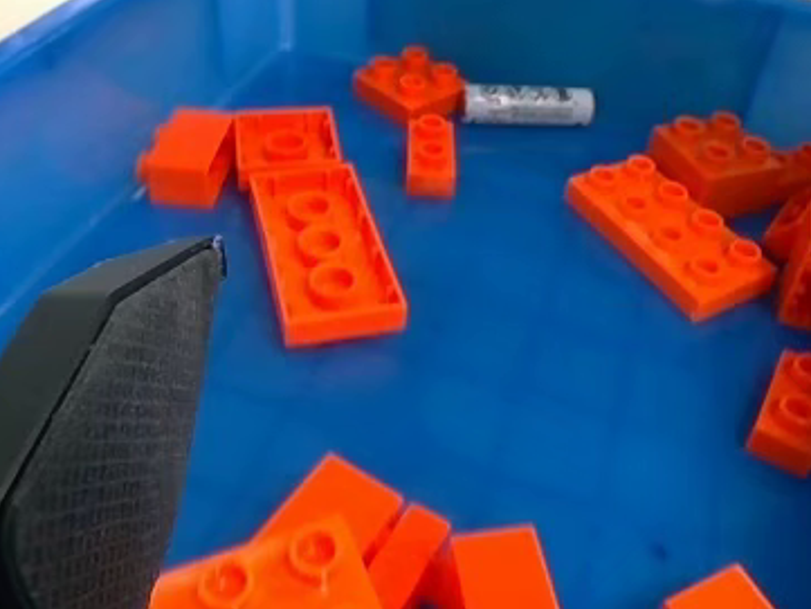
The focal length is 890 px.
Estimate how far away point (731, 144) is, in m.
0.28
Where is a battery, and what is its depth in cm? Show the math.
Pixel: (526, 106)
Edge pixels: (464, 104), (594, 108)
Span in pixels = sqrt((594 - 464)^2 + (108 - 104)^2) = 130 px
Physical span ≈ 4.5 cm
Distance from the camera = focal length * physical span / span in pixels = 890 * 4.5 / 130 = 30.8 cm
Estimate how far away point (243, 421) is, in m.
0.19
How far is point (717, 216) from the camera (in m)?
0.25
